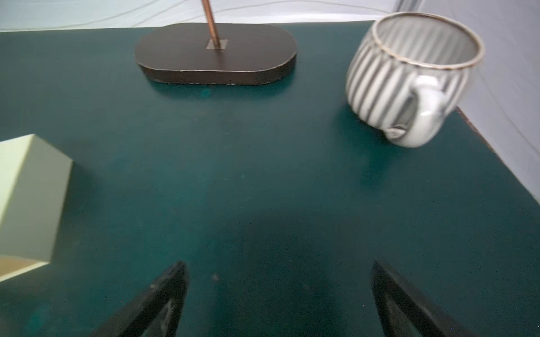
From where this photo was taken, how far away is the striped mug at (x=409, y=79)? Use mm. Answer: 154 mm.
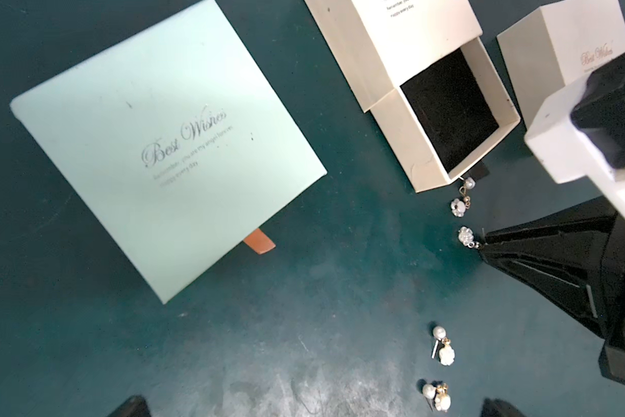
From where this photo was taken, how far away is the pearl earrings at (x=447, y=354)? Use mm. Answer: 222 mm.
